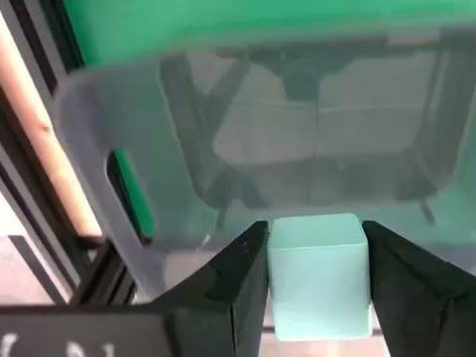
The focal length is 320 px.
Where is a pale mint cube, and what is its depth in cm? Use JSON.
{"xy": [316, 268], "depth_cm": 8.6}
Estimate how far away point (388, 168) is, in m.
0.210
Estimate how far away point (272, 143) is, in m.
0.200
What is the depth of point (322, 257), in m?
0.086
